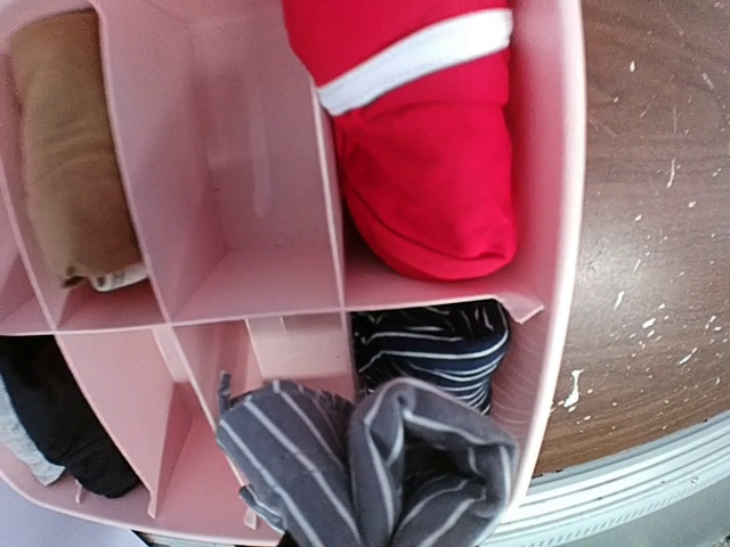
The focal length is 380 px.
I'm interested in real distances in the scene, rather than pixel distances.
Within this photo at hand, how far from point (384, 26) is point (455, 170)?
0.138ft

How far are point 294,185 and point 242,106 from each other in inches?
1.68

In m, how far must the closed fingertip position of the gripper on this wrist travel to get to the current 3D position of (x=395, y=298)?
0.054

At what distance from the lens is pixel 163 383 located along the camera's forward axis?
0.620ft

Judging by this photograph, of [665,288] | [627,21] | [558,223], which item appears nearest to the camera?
[558,223]

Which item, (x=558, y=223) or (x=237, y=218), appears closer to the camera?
(x=558, y=223)

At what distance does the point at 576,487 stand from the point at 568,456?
0.195 ft

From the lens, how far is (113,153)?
0.305 feet

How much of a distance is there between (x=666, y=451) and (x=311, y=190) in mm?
389

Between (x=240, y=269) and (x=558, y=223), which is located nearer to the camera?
(x=558, y=223)

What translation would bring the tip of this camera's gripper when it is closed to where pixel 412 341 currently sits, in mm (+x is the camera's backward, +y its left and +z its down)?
(-41, -12, -32)

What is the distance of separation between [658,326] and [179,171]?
11.11 inches

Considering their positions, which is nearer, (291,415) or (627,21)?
(291,415)

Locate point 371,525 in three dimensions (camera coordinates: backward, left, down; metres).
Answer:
(-0.068, 0.001, 0.049)

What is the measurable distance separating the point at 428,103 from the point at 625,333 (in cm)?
20.1

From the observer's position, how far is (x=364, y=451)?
0.234ft

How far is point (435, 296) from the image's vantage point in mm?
116

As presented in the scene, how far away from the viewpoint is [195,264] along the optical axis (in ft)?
0.454

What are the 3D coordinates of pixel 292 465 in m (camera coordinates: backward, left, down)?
(-0.075, 0.018, 0.039)

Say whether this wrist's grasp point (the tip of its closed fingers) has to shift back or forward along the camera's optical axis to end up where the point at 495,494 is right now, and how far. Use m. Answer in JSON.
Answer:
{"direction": "back", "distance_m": 0.020}

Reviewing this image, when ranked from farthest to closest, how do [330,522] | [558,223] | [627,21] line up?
[627,21], [558,223], [330,522]

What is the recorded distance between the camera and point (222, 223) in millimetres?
169

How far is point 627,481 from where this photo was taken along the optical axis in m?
0.287

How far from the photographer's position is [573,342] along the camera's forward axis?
20.7 centimetres

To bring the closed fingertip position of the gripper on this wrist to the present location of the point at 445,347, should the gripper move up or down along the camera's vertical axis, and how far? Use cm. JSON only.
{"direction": "up", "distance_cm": 3.0}

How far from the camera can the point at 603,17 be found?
13.0cm

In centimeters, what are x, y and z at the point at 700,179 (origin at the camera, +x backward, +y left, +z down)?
(-16.4, -19.1, -6.1)
